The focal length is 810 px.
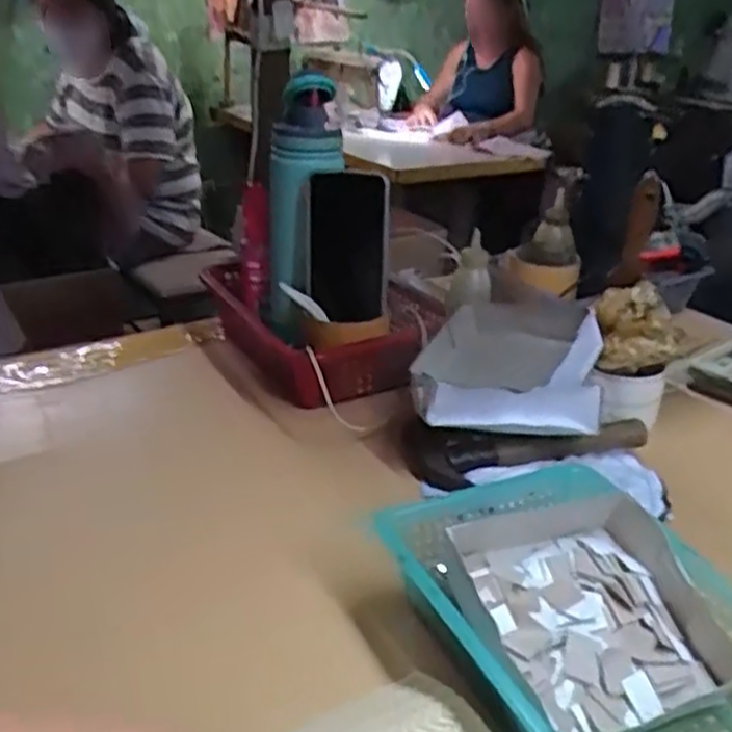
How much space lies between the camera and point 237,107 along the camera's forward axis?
2.457m

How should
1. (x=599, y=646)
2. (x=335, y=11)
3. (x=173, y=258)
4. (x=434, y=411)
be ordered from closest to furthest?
1. (x=599, y=646)
2. (x=434, y=411)
3. (x=173, y=258)
4. (x=335, y=11)

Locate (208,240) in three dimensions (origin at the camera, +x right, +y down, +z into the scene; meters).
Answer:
(-0.387, -0.308, 1.981)

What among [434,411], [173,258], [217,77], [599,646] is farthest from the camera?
[217,77]

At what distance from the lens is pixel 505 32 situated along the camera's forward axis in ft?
7.739

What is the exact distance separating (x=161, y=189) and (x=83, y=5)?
42.7 cm

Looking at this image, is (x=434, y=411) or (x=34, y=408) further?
(x=34, y=408)

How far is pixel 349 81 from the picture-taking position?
2433 millimetres

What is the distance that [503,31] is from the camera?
2.353 meters

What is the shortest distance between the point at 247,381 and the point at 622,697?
473 mm

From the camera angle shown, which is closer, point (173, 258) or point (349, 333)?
point (349, 333)

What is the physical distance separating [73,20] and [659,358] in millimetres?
1423

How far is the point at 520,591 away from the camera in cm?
49.0

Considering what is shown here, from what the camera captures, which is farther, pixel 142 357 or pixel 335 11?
pixel 335 11

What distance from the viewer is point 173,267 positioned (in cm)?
189.1

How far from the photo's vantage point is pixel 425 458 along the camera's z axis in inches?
25.73

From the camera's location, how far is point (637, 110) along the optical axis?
893mm

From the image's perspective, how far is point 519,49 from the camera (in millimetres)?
2443

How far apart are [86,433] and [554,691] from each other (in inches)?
19.38

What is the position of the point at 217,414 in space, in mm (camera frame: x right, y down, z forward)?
(-140, 46, 763)

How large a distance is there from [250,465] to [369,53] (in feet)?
6.053

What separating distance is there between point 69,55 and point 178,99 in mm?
264

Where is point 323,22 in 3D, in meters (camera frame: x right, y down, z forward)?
(-0.137, -1.117, 2.614)
